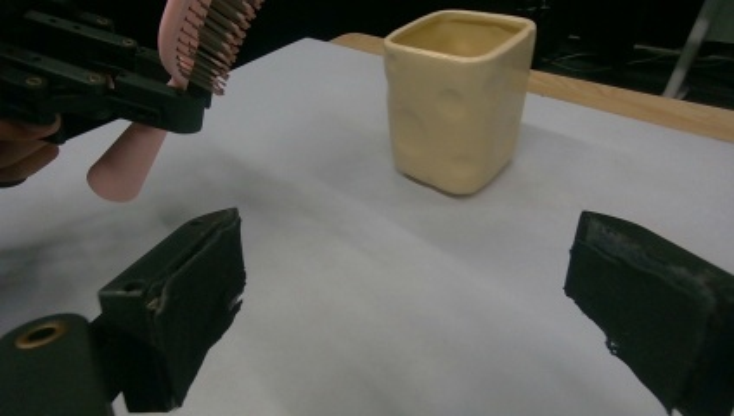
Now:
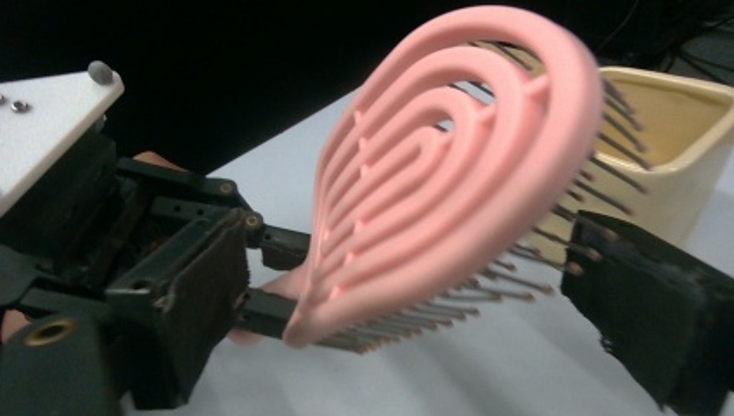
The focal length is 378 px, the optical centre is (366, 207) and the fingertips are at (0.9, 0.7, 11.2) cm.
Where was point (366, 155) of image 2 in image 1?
out of view
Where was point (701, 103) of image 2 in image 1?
[507, 32]
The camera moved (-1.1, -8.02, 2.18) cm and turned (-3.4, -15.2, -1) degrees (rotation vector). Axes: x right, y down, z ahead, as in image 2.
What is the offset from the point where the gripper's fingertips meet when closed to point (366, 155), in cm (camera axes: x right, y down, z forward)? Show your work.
Match in image 1: out of view, so can't triangulate
Estimated depth ≈ 8.9 cm
Right of the camera = (x - centre x) × depth / focal length = (366 - 366) × 8.9 / 378 = 0.0 cm
Down from the camera = (y - centre y) × depth / focal length = (155 - 207) × 8.9 / 378 = -1.2 cm
From the fingertips = (right, down, depth) - fingertips = (0.0, -1.2, 8.9) - (0.9, 0.7, 11.2) = (-0.9, -1.9, -2.3) cm
Between the fingers? no
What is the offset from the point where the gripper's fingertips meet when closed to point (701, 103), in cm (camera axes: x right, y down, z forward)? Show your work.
Match in image 1: (507, 32)
Lens distortion: small
Without the rotation = (507, 32) rotated by (3.4, 15.2, 1) degrees = (649, -23)
Parallax in y = -23 - 103 = -126 px
Pixels from centre = -23 - 207 = -230 px
Depth = (focal length × move down - pixels from centre × move ahead) / parallax = (378 × (-8.02) - (-230) × 2.18) / (-126) = (-3031.56 - (-501.4)) / (-126) = -2530.16 / (-126) = 20.1 cm
Right of the camera ≈ 18.0 cm
Down from the camera ≈ -5.6 cm
From the fingertips = (right, down, depth) - fingertips = (18.0, -5.6, 20.1) - (0.9, 0.7, 11.2) = (17.1, -6.3, 8.9) cm
Between the fingers? no
